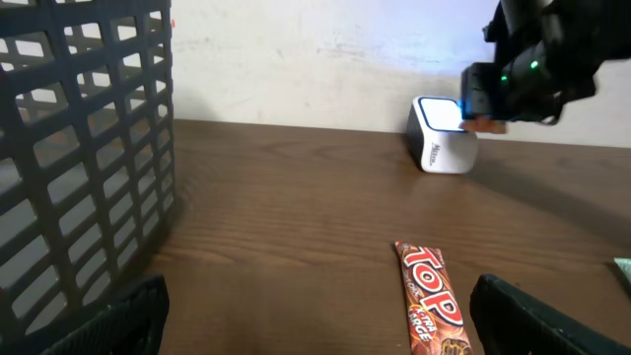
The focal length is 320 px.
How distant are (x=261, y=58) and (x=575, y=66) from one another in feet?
1.449

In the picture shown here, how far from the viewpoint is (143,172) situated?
25.4cm

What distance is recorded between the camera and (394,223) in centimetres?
39.2

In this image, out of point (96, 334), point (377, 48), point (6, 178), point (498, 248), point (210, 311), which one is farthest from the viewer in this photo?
point (377, 48)

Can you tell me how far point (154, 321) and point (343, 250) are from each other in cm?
26.5

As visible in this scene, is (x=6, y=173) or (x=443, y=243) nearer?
(x=6, y=173)

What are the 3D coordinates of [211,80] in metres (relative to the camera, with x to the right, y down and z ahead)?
(-0.193, -0.176, 0.575)

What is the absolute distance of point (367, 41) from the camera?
1.780 feet

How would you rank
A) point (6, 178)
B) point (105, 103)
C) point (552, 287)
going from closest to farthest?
1. point (6, 178)
2. point (105, 103)
3. point (552, 287)

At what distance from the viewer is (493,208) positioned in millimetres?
436

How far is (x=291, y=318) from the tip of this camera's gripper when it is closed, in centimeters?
19.8

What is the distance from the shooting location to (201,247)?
1.091ft

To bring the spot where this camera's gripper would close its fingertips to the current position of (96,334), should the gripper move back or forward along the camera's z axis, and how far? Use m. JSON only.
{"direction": "back", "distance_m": 0.027}

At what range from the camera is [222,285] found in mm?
294

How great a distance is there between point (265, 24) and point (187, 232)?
1.194ft

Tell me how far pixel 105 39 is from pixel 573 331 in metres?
0.240

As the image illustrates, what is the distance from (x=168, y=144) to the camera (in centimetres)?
29.5

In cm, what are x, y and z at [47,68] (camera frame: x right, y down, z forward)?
(-12.5, -5.1, 14.7)

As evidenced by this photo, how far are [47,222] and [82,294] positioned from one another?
65 millimetres

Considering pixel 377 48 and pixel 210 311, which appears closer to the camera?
pixel 210 311

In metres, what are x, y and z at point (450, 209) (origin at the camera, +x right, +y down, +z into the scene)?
(0.175, 0.042, 0.425)

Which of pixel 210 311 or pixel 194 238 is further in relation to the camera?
pixel 194 238

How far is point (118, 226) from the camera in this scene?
229mm

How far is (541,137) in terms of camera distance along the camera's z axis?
0.645 metres

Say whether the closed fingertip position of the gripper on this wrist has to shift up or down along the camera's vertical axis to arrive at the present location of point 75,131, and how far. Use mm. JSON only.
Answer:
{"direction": "up", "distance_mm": 59}

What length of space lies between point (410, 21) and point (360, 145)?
22.0 centimetres

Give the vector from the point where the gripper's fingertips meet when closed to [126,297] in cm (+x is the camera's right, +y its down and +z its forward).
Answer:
(-4.6, -0.4, -1.7)
